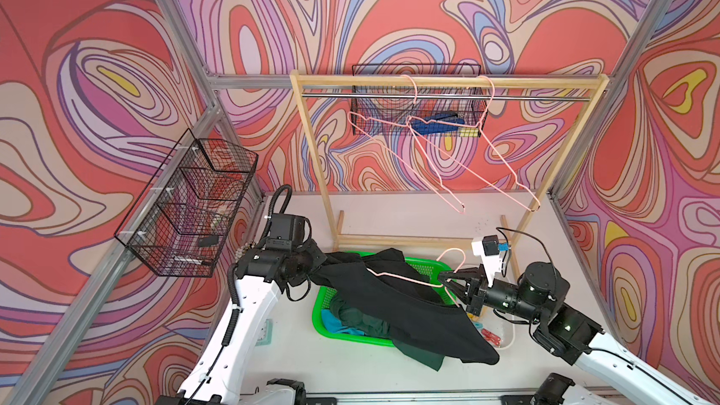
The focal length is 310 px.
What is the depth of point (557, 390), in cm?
65.5
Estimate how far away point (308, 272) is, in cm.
68.6
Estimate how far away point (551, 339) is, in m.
0.527
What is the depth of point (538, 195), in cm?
83.6
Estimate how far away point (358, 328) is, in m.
0.797
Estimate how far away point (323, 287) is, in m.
0.864
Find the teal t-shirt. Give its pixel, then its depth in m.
(334, 324), 0.800 m
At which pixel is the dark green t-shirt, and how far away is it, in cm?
(348, 317), 77.9 cm
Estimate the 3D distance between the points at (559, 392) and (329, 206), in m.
0.723
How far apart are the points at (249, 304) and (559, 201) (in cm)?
121.6
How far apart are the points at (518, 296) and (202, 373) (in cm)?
51.3
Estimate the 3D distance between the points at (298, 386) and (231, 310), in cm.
29.8
